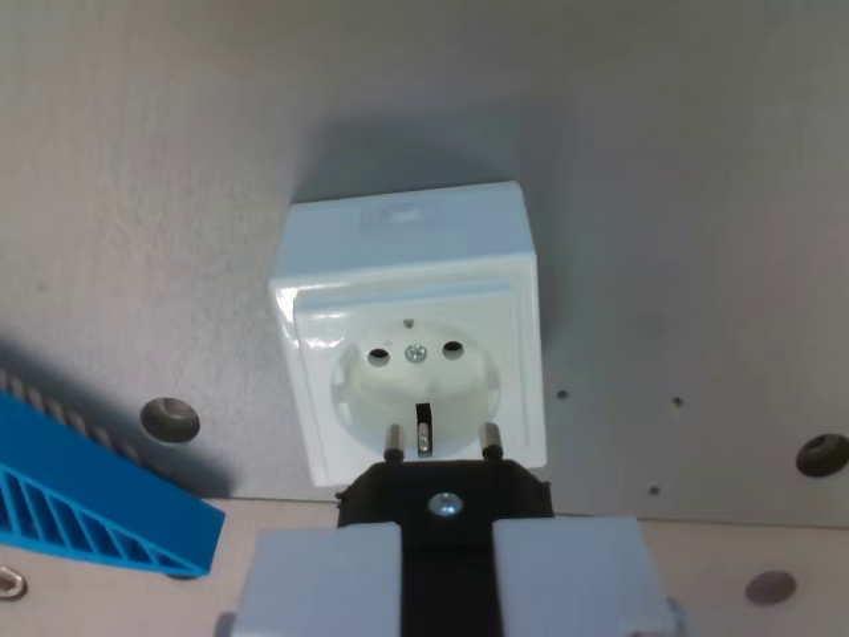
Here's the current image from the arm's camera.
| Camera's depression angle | 60 degrees |
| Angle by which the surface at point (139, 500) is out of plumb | 3 degrees |
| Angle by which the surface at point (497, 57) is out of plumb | 90 degrees |
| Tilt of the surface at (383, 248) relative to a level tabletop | 87 degrees |
